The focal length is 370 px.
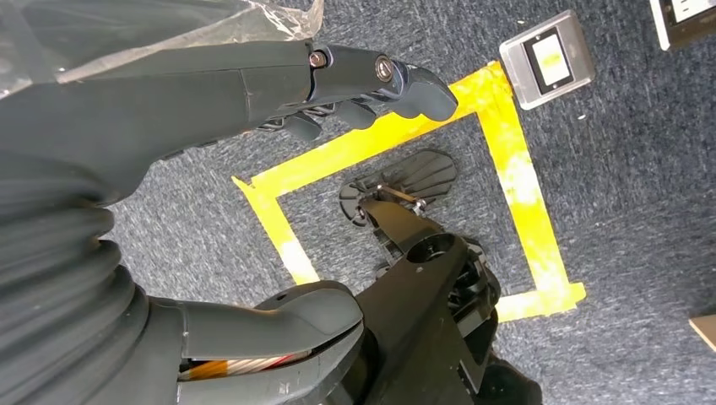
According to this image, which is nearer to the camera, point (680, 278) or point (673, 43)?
point (673, 43)

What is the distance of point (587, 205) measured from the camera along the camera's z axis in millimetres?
678

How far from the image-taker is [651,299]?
723mm

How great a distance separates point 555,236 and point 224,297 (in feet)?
2.603

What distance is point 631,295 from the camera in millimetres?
727

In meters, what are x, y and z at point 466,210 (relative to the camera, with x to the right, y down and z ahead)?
(0.215, 0.010, 0.727)

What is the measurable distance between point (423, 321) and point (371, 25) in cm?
55.1

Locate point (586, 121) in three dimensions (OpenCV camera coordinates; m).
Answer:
(0.394, -0.144, 0.625)

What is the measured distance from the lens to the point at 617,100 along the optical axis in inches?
23.82

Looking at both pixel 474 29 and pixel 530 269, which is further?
pixel 530 269

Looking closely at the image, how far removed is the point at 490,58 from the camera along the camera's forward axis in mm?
618

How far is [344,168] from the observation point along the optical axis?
751mm

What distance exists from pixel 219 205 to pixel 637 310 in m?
0.924

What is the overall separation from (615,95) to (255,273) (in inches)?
32.45

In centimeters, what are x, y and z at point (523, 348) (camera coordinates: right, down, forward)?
(37.4, 32.4, 82.4)

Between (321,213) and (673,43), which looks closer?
(673,43)

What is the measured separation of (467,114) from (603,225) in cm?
33.6

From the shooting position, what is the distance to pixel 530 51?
0.602 metres

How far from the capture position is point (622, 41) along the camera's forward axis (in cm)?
57.4

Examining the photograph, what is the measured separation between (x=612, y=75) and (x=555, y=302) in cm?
45.2

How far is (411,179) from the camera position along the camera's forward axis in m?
0.711
